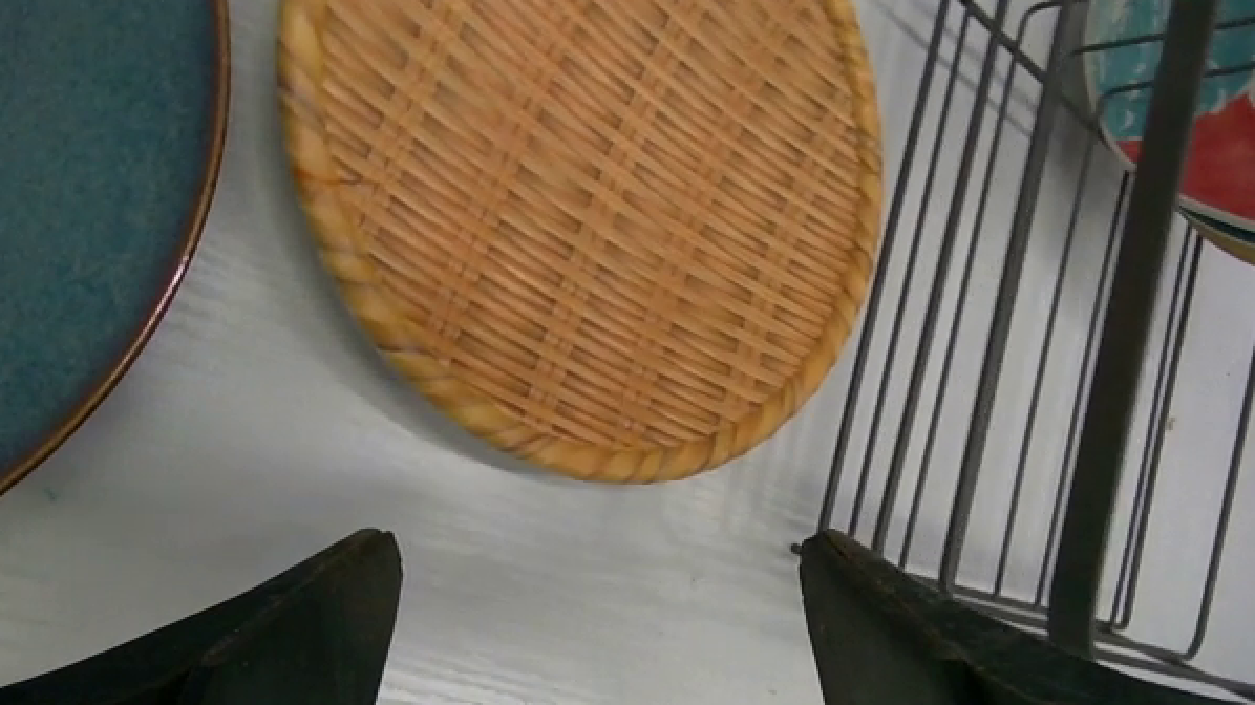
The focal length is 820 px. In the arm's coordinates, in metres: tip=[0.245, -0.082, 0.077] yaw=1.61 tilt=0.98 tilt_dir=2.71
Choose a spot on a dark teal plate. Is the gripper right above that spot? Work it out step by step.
Dark teal plate: pixel (91, 47)
Going straight down, the gripper lands at: (457, 513)
Offset right in the picture: about -0.075 m
Offset up in the picture: about 0.089 m
Picture right, in the arm's axes = (cos(yaw), sin(yaw)) = (cos(1.61), sin(1.61)) = (-0.039, 0.999)
Picture up, in the arm's axes = (-sin(yaw), cos(yaw)) = (-0.999, -0.039)
Move = offset right * picture right + offset up * picture up = -0.075 * (-0.039, 0.999) + 0.089 * (-0.999, -0.039) = (-0.086, -0.078) m
Target = tip + move = (0.245, -0.082) + (-0.086, -0.078) = (0.159, -0.160) m
Length of the move = sqrt((-0.086)^2 + (-0.078)^2) = 0.116 m
Lined up (within 0.02 m)? 0.116 >= 0.02, so no
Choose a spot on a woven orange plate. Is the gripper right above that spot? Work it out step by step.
Woven orange plate: pixel (590, 162)
Going straight down, the gripper lands at: (457, 513)
Offset right in the picture: about 0.034 m
Offset up in the picture: about 0.089 m
Picture right, in the arm's axes = (cos(yaw), sin(yaw)) = (cos(1.61), sin(1.61)) = (-0.039, 0.999)
Picture up, in the arm's axes = (-sin(yaw), cos(yaw)) = (-0.999, -0.039)
Move = offset right * picture right + offset up * picture up = 0.034 * (-0.039, 0.999) + 0.089 * (-0.999, -0.039) = (-0.090, 0.030) m
Target = tip + move = (0.245, -0.082) + (-0.090, 0.030) = (0.155, -0.052) m
Length of the move = sqrt((-0.090)^2 + 0.030^2) = 0.095 m
Lined up (within 0.02 m)? 0.095 >= 0.02, so no
